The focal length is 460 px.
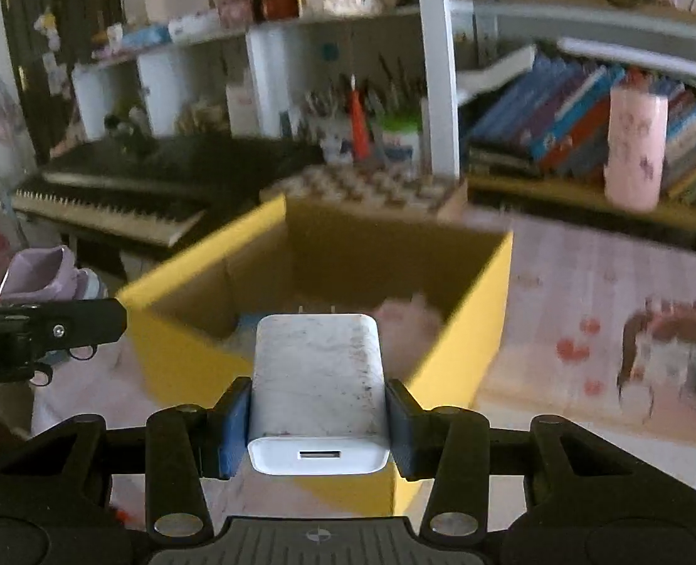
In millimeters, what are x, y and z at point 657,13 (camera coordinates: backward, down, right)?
(-428, -340, 406)

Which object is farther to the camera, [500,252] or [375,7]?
[375,7]

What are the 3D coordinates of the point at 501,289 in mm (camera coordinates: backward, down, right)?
(-355, 6, 121)

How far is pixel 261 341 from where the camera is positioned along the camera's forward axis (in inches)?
5.38

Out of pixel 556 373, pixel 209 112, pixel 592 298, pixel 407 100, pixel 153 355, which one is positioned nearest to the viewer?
pixel 153 355

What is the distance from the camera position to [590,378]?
1.192 ft

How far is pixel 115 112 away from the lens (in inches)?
51.21

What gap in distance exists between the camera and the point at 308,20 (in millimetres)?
735

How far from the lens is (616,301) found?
0.453 metres

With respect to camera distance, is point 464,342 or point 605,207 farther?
point 605,207

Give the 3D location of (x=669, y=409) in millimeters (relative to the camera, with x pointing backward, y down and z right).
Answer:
(-317, 106, 274)

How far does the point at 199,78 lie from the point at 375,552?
132.3cm

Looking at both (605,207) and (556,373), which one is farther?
(605,207)

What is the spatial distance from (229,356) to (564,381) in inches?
10.96

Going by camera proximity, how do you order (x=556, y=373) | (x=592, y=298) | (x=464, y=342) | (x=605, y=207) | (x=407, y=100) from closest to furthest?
(x=464, y=342) < (x=556, y=373) < (x=592, y=298) < (x=605, y=207) < (x=407, y=100)

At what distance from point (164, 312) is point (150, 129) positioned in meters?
0.948

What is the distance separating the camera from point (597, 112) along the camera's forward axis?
0.590 metres

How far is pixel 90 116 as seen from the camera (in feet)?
4.135

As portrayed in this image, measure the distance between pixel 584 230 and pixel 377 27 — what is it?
61.5cm

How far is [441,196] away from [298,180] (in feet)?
0.773

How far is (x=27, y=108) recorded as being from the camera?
6.191 feet

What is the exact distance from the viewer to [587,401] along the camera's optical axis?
1.122 feet

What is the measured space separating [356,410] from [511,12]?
72.0 centimetres
